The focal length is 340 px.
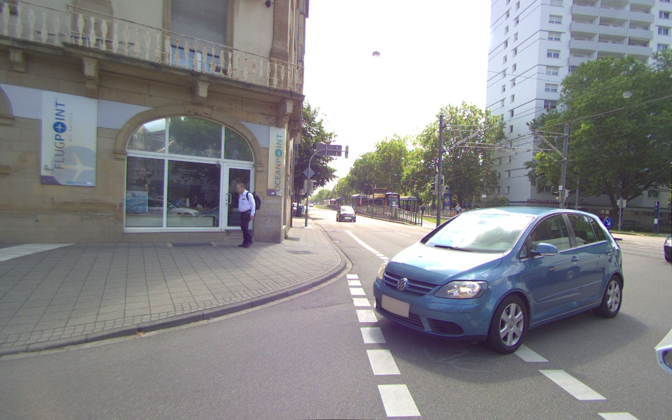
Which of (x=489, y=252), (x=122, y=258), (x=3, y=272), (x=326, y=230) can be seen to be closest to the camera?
(x=489, y=252)

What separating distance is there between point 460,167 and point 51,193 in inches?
2480

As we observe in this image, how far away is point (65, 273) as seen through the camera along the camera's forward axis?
610 centimetres

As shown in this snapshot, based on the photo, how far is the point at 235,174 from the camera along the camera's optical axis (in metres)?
20.0

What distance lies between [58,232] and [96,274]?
385 centimetres

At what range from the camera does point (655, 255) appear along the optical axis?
38.7 feet

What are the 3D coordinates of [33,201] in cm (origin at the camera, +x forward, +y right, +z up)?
(848, -752, 27)

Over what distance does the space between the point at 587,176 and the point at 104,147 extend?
159ft

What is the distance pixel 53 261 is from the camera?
22.4ft

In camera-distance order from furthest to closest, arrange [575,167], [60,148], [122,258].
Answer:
[575,167] → [60,148] → [122,258]

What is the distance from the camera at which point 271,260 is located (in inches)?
329

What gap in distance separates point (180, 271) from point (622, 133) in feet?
164

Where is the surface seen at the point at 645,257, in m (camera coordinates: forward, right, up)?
(11.16, 9.93, -1.41)

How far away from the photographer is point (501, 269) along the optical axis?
12.5 ft

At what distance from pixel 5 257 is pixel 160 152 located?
431 centimetres

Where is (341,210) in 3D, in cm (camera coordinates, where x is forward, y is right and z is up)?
(3305, 27, 16)

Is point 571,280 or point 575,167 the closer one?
point 571,280

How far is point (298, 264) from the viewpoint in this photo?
8.15 m

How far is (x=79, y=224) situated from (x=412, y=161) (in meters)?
66.3

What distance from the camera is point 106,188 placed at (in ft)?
30.3

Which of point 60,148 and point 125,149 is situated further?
point 125,149

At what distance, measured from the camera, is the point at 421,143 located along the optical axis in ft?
255

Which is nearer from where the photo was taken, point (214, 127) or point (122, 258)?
point (122, 258)
